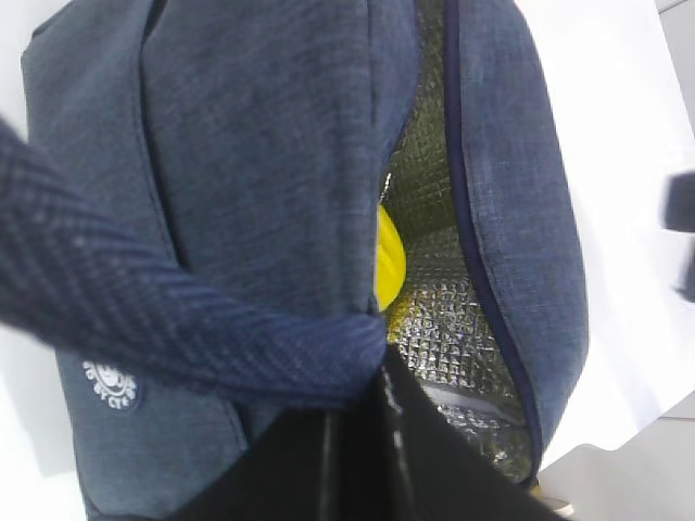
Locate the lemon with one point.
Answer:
[388, 258]

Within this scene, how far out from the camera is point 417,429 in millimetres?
87

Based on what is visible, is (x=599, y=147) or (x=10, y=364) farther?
(x=599, y=147)

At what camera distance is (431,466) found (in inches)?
3.05

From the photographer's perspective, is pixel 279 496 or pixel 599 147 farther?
pixel 599 147

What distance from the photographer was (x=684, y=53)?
0.680 meters

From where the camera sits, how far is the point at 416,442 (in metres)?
0.084

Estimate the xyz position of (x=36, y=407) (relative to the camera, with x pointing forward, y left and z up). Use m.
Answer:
(0.215, 0.124, -0.066)

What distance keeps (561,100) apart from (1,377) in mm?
487

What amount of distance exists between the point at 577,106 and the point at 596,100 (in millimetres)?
43

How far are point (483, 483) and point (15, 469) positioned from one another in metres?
0.206

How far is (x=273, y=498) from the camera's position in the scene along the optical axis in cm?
6.9

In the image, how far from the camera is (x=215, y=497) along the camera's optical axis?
0.227 ft

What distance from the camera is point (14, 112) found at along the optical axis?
0.769 ft

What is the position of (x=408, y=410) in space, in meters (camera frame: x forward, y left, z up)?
(0.091, -0.010, -0.029)

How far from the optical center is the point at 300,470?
0.076 meters

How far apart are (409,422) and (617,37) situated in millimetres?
643

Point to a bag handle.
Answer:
(164, 326)

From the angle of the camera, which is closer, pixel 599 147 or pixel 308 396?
pixel 308 396
